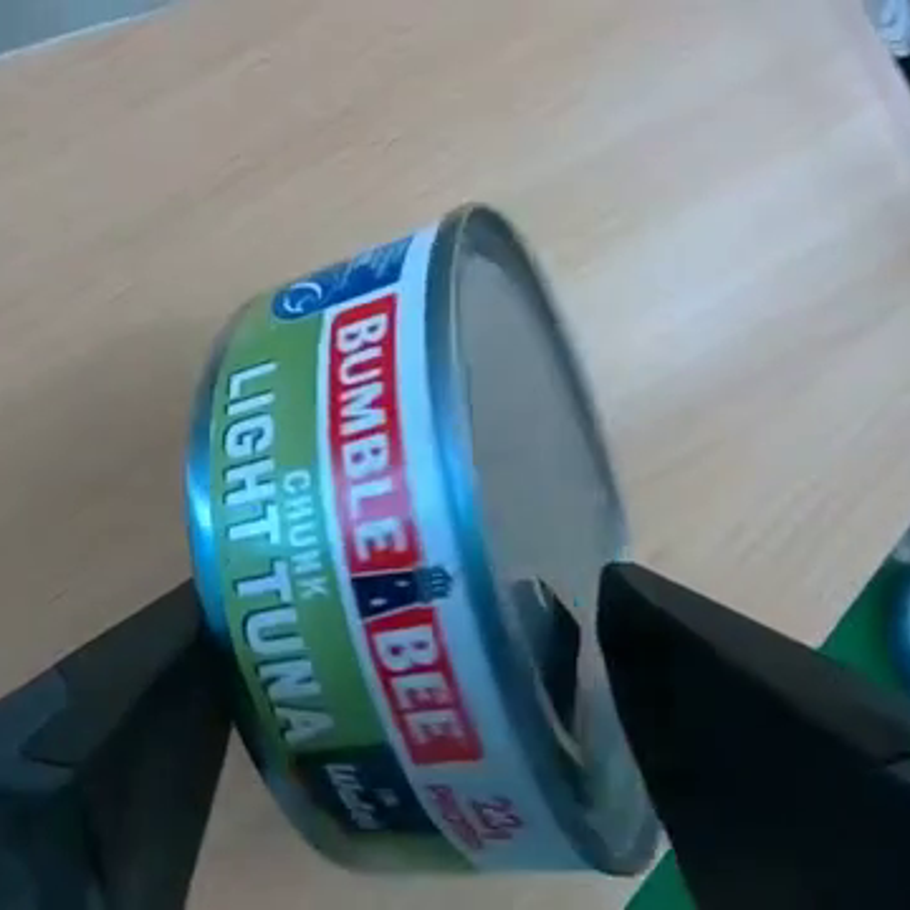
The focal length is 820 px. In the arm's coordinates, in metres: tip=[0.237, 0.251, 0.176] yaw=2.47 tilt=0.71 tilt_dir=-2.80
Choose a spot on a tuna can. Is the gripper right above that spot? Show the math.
Tuna can: pixel (415, 519)
Where the gripper would land: (432, 605)
Error right in the image ≈ -0.019 m
Error up in the image ≈ 0.006 m
Image right, in the arm's axes = (cos(yaw), sin(yaw)) = (cos(2.47), sin(2.47)) = (-0.783, 0.622)
Image up, in the arm's axes = (-sin(yaw), cos(yaw)) = (-0.622, -0.783)
Move = error right × image right + error up × image up = -0.019 × (-0.783, 0.622) + 0.006 × (-0.622, -0.783) = (0.011, -0.017) m
Target = tip + move = (0.237, 0.251) + (0.011, -0.017) = (0.248, 0.234) m
Distance to move = √(0.011² + (-0.017)²) = 0.02025 m
Lined up (within 0.02 m)? 0.02025 ≥ 0.02, so no
